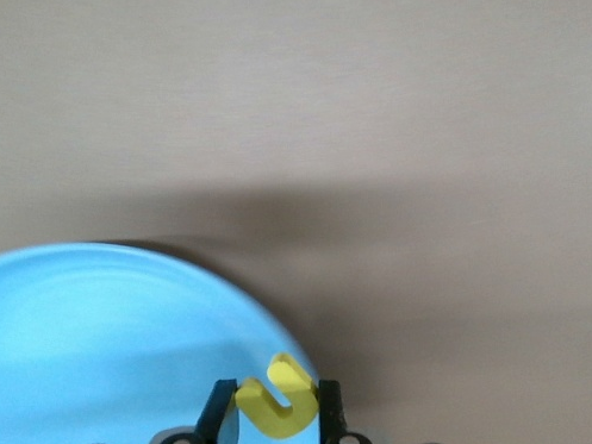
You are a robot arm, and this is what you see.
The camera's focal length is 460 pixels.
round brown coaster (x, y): can't see any round brown coaster
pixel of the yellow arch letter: (x=284, y=420)
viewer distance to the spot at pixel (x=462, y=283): 9 inches
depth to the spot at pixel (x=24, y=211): 8 inches
